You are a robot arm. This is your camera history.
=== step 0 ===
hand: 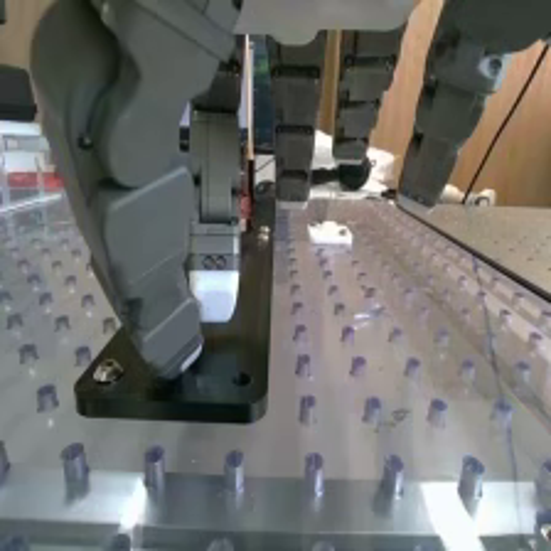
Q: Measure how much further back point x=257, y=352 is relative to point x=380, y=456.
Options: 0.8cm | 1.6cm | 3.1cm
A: 3.1cm
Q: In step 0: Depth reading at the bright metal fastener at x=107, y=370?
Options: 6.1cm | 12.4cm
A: 12.4cm
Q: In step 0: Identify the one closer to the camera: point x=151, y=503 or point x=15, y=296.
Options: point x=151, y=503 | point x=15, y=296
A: point x=151, y=503
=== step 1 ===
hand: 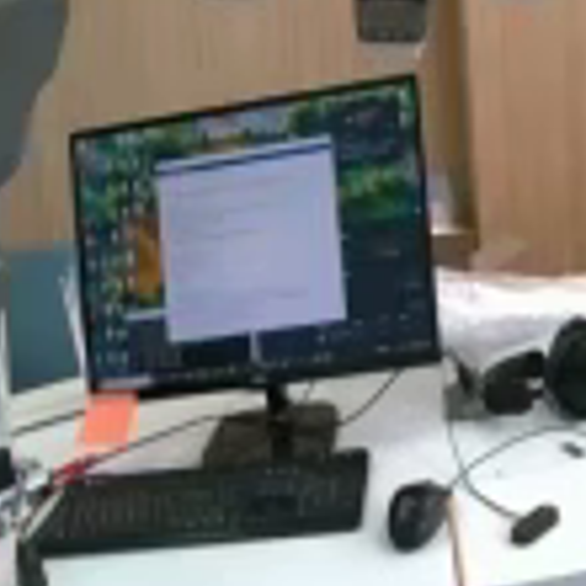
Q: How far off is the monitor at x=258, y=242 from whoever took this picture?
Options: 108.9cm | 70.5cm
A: 108.9cm
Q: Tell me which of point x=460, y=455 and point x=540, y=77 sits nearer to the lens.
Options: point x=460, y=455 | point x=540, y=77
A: point x=460, y=455
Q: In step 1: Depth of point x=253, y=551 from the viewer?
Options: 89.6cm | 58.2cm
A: 89.6cm
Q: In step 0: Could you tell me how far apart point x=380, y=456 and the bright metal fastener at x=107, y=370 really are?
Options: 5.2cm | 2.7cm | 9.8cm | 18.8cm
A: 9.8cm
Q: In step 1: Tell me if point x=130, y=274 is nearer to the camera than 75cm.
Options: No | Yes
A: No
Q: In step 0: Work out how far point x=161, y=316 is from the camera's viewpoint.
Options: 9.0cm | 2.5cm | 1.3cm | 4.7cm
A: 9.0cm
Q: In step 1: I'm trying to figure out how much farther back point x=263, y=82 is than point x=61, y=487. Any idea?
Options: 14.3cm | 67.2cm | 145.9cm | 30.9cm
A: 145.9cm
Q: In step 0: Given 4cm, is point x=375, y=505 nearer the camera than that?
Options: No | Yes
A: No
